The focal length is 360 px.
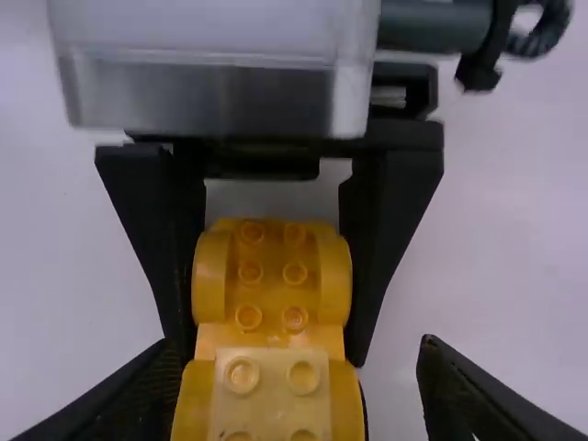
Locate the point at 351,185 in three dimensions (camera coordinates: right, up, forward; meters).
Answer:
(0.022, 0.015, 0.138)

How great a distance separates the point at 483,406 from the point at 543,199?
6.58 inches

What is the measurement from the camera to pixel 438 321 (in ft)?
0.499

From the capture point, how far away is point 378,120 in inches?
4.02

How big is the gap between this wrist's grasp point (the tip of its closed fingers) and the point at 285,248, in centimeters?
3.1

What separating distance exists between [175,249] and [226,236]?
0.017 meters

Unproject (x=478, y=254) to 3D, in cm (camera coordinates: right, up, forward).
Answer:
(8.7, -1.4, 17.0)

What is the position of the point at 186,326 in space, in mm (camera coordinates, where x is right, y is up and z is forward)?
(-36, -34, 121)

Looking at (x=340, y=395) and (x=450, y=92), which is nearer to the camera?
(x=340, y=395)

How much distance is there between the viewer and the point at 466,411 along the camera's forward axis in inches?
2.72

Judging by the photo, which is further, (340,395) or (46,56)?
(46,56)

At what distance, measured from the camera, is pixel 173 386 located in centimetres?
9.0

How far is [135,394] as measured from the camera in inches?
2.78

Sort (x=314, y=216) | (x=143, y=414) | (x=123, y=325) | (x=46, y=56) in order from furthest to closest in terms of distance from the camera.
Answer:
(x=46, y=56)
(x=314, y=216)
(x=123, y=325)
(x=143, y=414)

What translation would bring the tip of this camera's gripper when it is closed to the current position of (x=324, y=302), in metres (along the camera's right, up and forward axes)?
(0.007, 0.014, 0.000)

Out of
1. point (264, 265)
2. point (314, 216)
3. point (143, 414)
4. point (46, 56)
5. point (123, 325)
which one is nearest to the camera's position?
point (143, 414)

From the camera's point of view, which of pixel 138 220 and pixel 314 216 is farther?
pixel 314 216

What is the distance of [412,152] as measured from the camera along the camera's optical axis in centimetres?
10.4

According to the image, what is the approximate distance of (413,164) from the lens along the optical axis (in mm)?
105

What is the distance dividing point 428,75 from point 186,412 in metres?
0.113

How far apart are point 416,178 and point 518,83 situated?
0.192m

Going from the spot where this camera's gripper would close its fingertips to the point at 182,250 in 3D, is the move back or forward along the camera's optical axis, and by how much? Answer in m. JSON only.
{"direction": "forward", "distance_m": 0.021}

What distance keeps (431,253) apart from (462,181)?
0.164 ft

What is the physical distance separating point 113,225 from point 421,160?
0.136m

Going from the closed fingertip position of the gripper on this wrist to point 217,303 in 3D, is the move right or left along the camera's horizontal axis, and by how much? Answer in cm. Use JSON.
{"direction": "left", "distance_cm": 2.1}

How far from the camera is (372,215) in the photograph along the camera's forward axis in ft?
0.363

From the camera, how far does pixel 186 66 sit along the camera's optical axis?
60 mm
